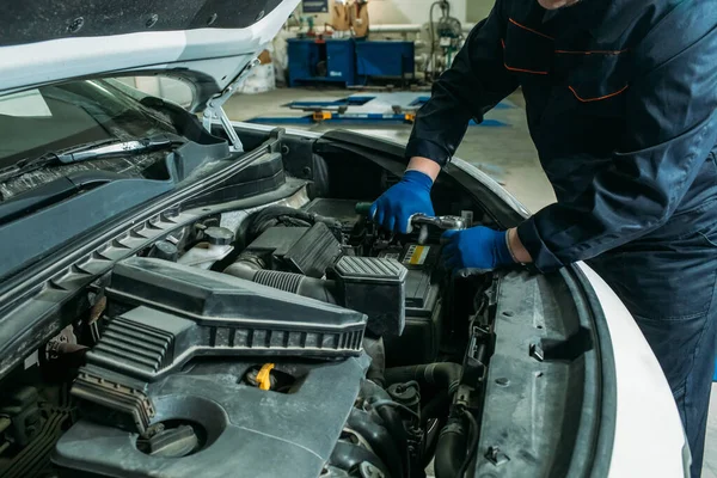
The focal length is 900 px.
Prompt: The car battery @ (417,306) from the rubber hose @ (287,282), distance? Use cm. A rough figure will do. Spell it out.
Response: twenty-six centimetres

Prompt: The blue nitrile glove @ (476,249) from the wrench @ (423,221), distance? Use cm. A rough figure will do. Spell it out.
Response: eighteen centimetres

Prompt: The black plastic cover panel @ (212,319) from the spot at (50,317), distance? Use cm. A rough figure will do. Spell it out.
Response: twenty-six centimetres

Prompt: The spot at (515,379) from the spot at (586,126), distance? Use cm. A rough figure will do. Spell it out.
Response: sixty-two centimetres

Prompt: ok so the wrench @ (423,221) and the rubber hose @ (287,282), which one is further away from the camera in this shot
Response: the wrench

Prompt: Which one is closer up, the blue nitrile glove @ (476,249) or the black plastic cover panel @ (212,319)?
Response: the black plastic cover panel

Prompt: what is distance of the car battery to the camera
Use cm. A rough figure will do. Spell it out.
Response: one hundred sixty-five centimetres

